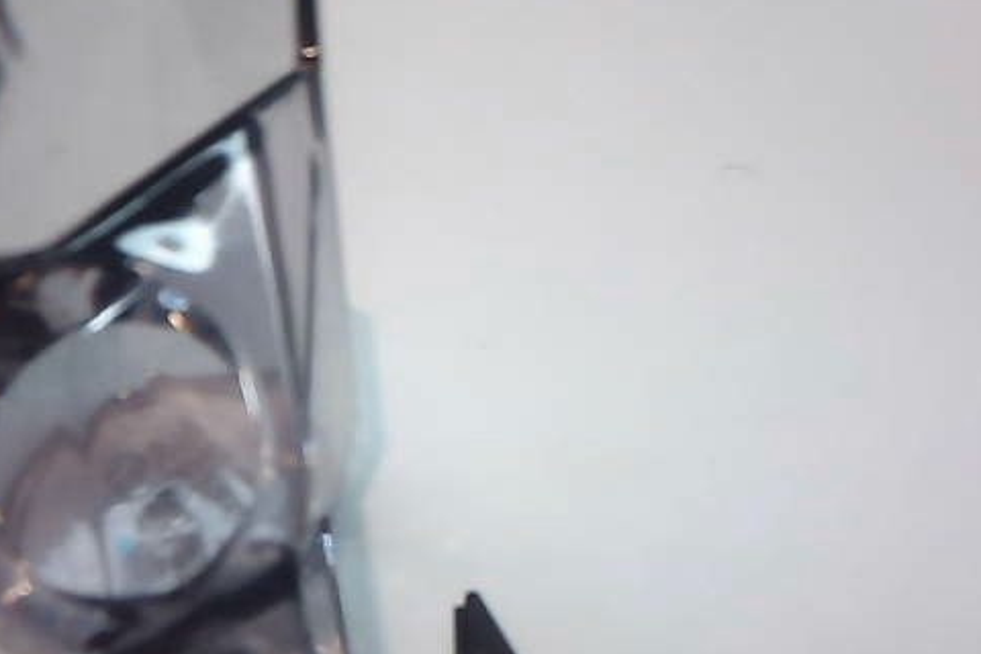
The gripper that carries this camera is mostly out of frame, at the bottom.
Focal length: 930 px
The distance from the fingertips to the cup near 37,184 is 6.7 inches.
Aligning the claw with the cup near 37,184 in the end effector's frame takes 3.5 inches left and 0.9 inches down.
